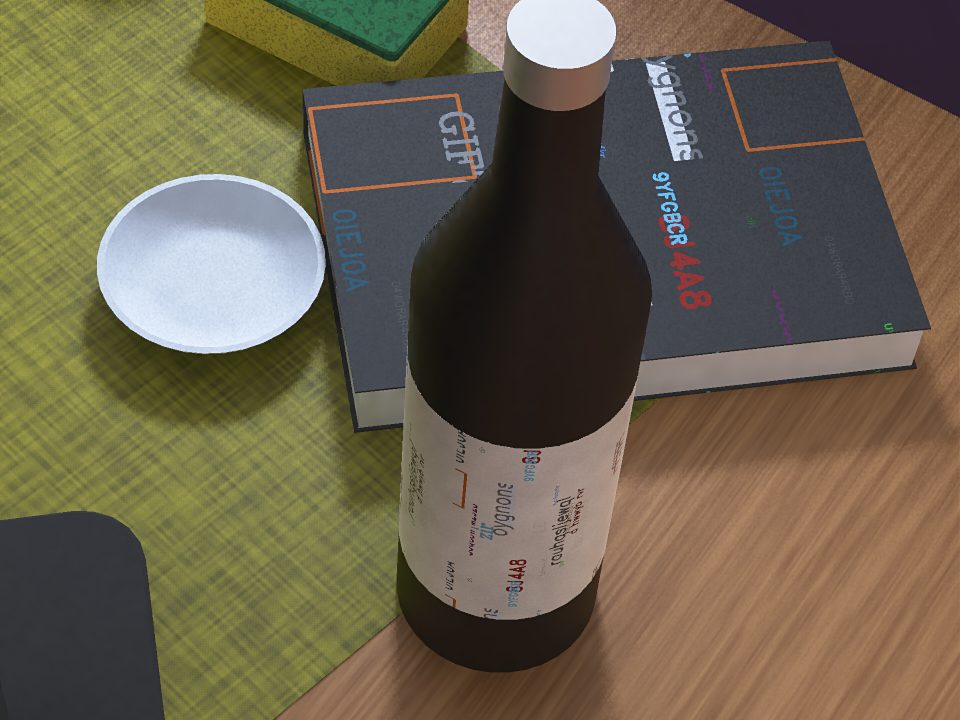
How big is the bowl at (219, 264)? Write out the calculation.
Physical span ≈ 9.2 cm
Opposite edges: (97, 264), (325, 264)
Apparent span = 325 − 97 = 228 px
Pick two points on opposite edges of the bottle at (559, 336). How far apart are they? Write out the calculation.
Physical span ≈ 7.4 cm
Opposite edges: (408, 329), (643, 341)
Apparent span = √((643 − 408)² + (341 − 329)²) = 235 px
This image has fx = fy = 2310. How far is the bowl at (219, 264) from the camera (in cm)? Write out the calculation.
Depth = focal length × physical span / apparent span = 2310 × 9.2 / 228 = 93.2 cm
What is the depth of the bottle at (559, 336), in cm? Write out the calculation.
Depth = focal length × physical span / apparent span = 2310 × 7.4 / 235 = 72.7 cm
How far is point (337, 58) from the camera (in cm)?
100.2
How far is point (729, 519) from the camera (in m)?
0.90
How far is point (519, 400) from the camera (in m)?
0.71
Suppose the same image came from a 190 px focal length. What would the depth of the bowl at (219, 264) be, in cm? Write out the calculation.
Depth = focal length × physical span / apparent span = 190 × 9.2 / 228 = 7.7 cm
